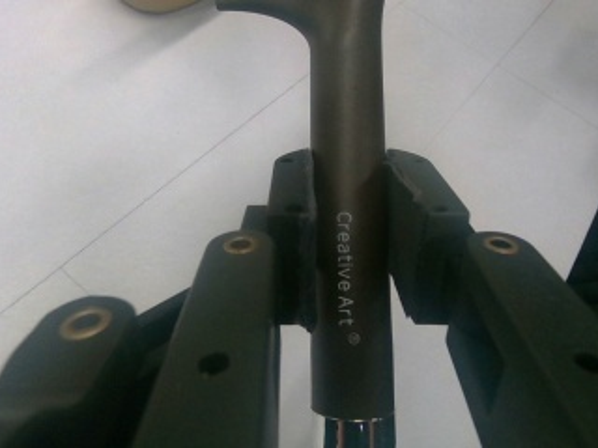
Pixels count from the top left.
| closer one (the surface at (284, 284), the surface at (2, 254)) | the surface at (284, 284) |
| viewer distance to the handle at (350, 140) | 0.092 m |
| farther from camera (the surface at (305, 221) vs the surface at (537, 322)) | the surface at (305, 221) |
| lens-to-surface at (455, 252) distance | 0.081 m |
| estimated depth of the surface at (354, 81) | 0.093 m |
